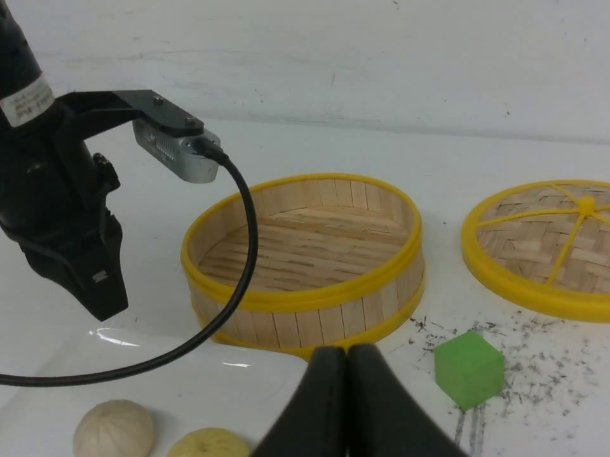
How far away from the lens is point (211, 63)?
95.3 centimetres

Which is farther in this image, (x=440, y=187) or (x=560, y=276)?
(x=440, y=187)

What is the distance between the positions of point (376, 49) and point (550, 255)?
17.39 inches

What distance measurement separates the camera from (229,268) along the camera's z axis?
0.539m

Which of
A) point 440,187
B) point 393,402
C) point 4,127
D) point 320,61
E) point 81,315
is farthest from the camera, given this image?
point 320,61

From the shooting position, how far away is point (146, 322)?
1.764 ft

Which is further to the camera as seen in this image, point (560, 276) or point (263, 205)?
point (263, 205)

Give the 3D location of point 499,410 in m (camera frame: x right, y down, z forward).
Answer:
(0.132, 0.125, 0.388)

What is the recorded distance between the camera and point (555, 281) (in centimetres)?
46.8

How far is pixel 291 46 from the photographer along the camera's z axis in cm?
87.1

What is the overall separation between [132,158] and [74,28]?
0.298 m

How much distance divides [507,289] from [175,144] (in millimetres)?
309

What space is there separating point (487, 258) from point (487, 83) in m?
0.347

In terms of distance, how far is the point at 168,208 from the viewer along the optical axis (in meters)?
0.748

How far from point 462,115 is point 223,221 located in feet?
1.339

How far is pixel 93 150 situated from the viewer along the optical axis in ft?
3.245

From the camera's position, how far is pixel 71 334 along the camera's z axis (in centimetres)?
53.7

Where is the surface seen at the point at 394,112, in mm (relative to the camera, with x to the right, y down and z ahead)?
(132, -172, 853)

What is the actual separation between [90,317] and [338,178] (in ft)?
0.923

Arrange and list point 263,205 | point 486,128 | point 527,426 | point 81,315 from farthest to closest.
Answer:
point 486,128, point 263,205, point 81,315, point 527,426

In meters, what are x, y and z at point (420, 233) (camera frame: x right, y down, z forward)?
(0.100, 0.005, 0.494)

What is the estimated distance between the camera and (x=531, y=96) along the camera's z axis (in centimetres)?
75.2

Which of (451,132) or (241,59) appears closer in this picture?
(451,132)
